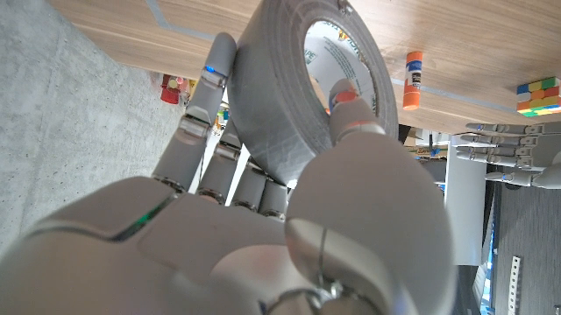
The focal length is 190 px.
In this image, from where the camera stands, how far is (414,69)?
386 millimetres

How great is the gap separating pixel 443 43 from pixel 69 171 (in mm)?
894

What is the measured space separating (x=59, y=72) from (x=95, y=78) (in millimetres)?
110

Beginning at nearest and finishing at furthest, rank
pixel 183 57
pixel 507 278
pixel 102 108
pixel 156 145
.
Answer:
pixel 183 57 → pixel 102 108 → pixel 156 145 → pixel 507 278

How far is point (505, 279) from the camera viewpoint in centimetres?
155.0

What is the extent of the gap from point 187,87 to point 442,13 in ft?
2.891

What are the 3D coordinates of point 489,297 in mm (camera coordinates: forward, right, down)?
(1640, 1796, 1060)

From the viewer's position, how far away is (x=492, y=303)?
1618 millimetres

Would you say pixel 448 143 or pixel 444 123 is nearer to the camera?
pixel 444 123

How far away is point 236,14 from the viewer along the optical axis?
35.8 centimetres

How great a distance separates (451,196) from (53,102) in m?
2.387

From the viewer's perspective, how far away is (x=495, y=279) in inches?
63.68

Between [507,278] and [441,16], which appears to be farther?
[507,278]

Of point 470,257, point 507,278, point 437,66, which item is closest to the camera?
point 437,66

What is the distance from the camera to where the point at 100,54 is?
554 millimetres

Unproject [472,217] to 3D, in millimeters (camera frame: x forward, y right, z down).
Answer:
(1720, 1738, 453)

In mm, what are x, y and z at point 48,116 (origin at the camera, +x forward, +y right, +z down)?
(436, -512, -94)

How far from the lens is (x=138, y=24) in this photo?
0.419 metres

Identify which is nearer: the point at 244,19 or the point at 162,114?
the point at 244,19

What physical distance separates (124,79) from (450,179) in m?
2.291

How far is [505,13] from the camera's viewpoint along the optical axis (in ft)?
0.948

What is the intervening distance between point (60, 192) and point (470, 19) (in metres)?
0.912

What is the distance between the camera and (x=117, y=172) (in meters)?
0.706
